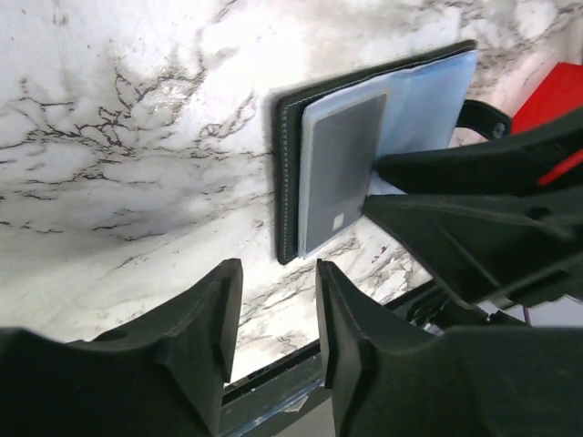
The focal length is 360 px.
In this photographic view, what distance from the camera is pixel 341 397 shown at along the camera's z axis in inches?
3.30

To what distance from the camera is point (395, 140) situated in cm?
21.7

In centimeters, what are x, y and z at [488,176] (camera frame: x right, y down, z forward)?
(11.2, -2.7, 20.4)

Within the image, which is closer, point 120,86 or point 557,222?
point 120,86

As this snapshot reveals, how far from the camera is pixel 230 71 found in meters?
0.133

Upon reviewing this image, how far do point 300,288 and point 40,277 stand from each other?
6.45 inches

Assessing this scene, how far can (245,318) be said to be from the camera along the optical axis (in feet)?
0.766

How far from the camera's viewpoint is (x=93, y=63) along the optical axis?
105 millimetres

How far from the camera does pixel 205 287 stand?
107 mm

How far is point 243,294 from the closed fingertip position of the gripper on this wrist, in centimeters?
7.7

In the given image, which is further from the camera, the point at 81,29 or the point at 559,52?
the point at 559,52

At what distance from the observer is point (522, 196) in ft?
0.675

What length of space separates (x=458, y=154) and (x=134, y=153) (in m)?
0.168

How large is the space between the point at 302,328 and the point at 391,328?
0.759 ft

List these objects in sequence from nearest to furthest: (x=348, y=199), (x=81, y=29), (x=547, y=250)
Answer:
(x=81, y=29), (x=547, y=250), (x=348, y=199)

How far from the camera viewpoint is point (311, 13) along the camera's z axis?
0.142m

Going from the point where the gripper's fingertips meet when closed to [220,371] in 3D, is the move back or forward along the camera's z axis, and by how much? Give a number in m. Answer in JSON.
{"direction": "back", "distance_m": 0.044}

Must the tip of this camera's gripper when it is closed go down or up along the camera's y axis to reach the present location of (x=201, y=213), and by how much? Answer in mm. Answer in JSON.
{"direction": "up", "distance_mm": 23}

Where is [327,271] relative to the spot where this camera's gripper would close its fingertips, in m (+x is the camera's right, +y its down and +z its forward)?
(0.018, -0.002, -0.024)

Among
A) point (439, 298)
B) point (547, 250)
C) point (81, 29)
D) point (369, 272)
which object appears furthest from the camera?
point (439, 298)

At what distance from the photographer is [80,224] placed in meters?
0.129

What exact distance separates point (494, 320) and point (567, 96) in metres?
0.310

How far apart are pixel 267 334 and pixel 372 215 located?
130 mm

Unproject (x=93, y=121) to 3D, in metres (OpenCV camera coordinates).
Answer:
(-0.064, -0.032, 0.113)

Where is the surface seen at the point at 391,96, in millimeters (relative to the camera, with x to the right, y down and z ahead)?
(52, -68, 191)

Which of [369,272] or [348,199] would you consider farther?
[369,272]

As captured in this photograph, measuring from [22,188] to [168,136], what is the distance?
4.9cm
